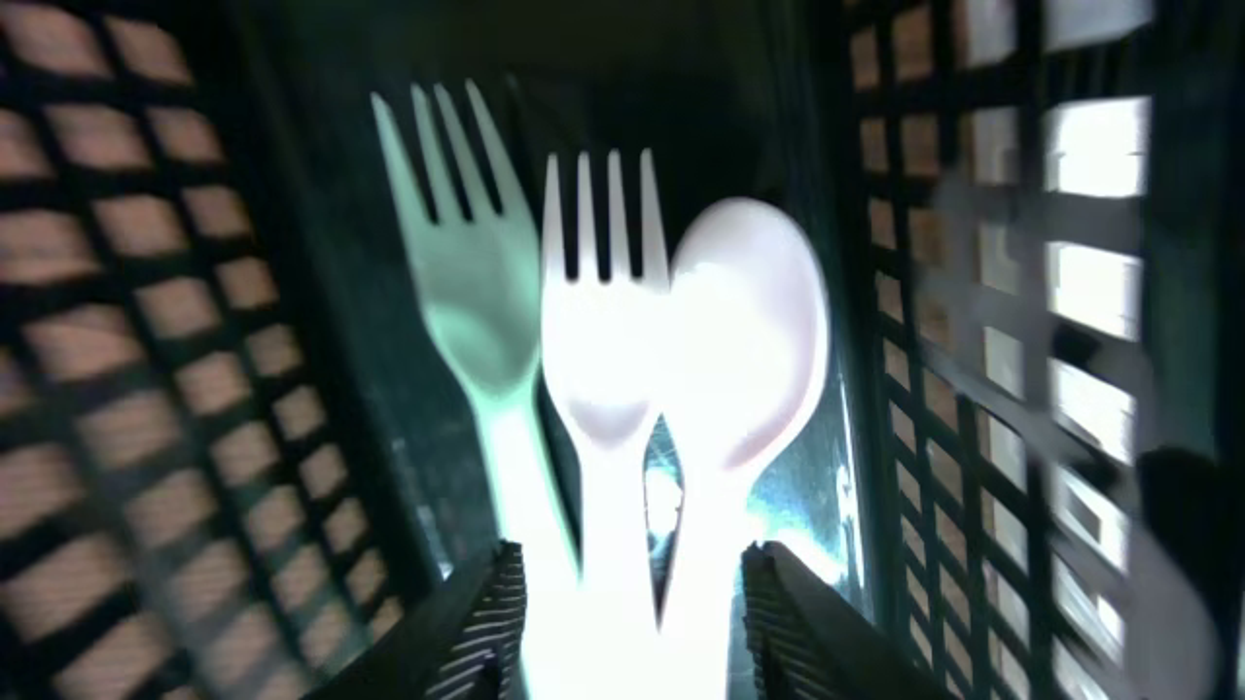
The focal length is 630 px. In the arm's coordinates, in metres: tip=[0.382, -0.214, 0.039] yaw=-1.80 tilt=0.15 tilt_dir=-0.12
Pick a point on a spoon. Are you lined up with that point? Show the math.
Spoon: at (749, 350)
Where the gripper would land: (624, 486)
Offset right in the picture ≈ 0.022 m
Offset up in the picture ≈ 0.028 m
Picture right, in the arm's axes = (cos(yaw), sin(yaw)) = (cos(-1.80), sin(-1.80)) = (-0.227, -0.974)
Picture up, in the arm's axes = (-sin(yaw), cos(yaw)) = (0.974, -0.227)
Move = offset right * picture right + offset up * picture up = 0.022 * (-0.227, -0.974) + 0.028 * (0.974, -0.227) = (0.022, -0.028) m
Target = tip + move = (0.382, -0.214) + (0.022, -0.028) = (0.404, -0.242) m
Length of the move = sqrt(0.022^2 + (-0.028)^2) = 0.036 m
Lined up (within 0.02 m)? 0.036 >= 0.02, so no
